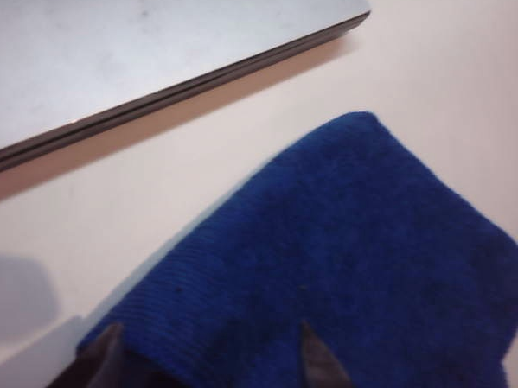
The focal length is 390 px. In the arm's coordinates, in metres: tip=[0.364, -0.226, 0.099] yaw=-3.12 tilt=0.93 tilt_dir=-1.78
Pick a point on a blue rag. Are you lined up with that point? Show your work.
Blue rag: at (346, 238)
Spot straight below the gripper: (188, 338)
Offset right in the image ≈ 0.071 m
Offset up in the image ≈ 0.042 m
Image right, in the arm's axes = (cos(yaw), sin(yaw)) = (cos(-3.12), sin(-3.12)) = (-1.000, -0.022)
Image up, in the arm's axes = (-sin(yaw), cos(yaw)) = (0.022, -1.000)
Move = offset right × image right + offset up × image up = 0.071 × (-1.000, -0.022) + 0.042 × (0.022, -1.000) = (-0.070, -0.044) m
Target = tip + move = (0.364, -0.226) + (-0.070, -0.044) = (0.294, -0.270) m
Distance to move = √((-0.070)² + (-0.044)²) = 0.083 m
Lined up (within 0.02 m)? 0.083 ≥ 0.02, so no
